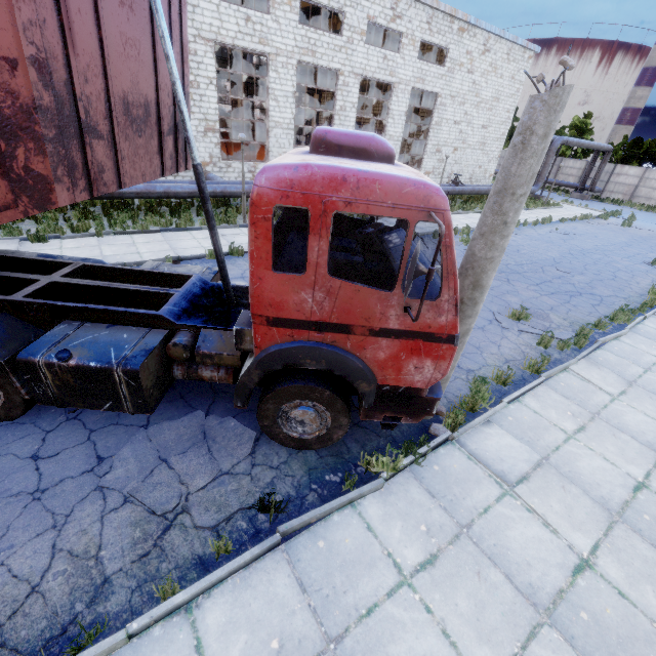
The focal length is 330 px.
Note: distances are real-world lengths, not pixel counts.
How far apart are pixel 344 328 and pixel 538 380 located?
5215mm

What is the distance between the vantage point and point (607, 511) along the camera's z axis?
176 inches

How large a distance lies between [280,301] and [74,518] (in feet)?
11.2

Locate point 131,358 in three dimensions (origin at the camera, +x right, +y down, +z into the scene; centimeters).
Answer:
(-232, 36, 387)

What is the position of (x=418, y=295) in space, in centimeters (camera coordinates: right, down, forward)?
(101, -36, 364)

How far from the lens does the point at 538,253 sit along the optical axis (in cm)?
1538

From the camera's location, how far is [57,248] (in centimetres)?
1012

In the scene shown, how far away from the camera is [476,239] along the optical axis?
4.30m

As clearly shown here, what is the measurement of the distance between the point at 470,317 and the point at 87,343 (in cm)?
503

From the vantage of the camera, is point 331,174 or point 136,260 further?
point 136,260

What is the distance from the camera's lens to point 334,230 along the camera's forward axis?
5.86m

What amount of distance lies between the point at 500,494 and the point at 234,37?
2122 cm

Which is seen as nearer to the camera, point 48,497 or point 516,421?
point 48,497

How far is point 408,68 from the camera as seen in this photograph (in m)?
21.8

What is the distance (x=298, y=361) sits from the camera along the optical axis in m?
3.73

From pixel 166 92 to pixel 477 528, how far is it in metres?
6.90

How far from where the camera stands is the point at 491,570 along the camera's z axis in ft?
12.2

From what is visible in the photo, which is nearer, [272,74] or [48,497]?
[48,497]

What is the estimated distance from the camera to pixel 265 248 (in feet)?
10.2

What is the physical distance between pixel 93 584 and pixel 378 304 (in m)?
3.97

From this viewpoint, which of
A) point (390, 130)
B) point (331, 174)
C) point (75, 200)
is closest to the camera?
point (331, 174)

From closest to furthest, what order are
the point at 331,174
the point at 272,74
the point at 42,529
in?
1. the point at 331,174
2. the point at 42,529
3. the point at 272,74

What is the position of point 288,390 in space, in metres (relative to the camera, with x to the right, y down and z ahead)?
(-0.50, 0.78, 4.14)
